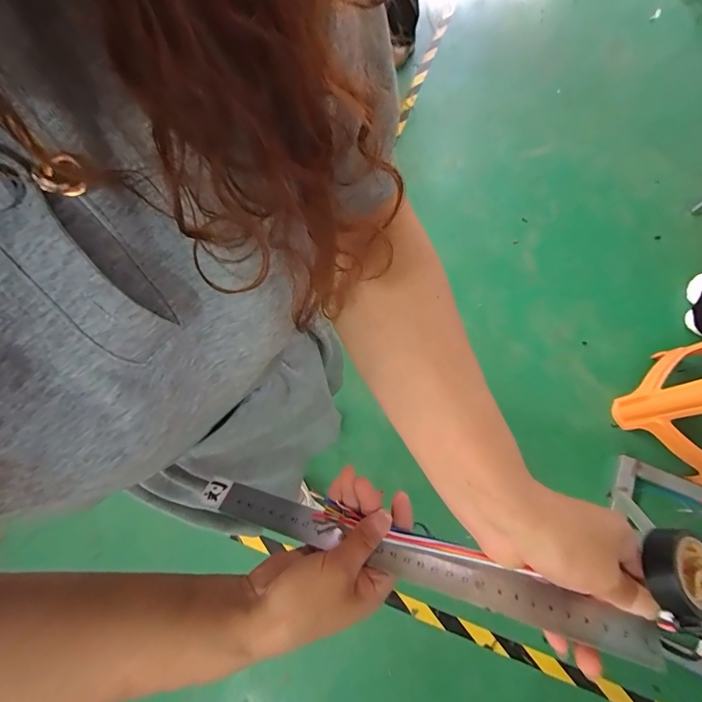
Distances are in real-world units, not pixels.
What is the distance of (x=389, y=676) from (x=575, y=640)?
1057 millimetres

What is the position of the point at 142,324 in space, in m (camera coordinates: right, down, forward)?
(-0.080, -0.010, 0.151)

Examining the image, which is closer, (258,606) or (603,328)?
(258,606)

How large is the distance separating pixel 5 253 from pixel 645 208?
6.601 ft

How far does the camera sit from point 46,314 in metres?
0.14

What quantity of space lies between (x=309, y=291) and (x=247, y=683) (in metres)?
1.29

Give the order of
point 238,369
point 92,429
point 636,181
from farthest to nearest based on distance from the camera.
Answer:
point 636,181 > point 238,369 > point 92,429

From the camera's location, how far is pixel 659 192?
155.4 cm

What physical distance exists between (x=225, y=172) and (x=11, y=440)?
128mm

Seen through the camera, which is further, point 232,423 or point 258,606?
point 232,423

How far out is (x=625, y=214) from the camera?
161.4cm

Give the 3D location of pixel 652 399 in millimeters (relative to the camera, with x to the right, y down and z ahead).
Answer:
(901, 144, 1165)

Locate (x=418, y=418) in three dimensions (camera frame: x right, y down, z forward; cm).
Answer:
(4.3, 4.3, 24.8)

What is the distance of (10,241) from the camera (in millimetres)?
131

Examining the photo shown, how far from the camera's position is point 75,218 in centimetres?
13.7

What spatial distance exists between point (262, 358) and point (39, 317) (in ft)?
0.32

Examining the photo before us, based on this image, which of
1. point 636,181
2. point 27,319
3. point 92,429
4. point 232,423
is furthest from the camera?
point 636,181

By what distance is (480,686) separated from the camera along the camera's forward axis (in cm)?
106.5

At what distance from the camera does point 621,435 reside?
1246 mm

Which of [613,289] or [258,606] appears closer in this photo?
[258,606]

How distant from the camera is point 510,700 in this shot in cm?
104.0

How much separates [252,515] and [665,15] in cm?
286.8

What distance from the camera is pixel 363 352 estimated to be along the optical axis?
10.67 inches
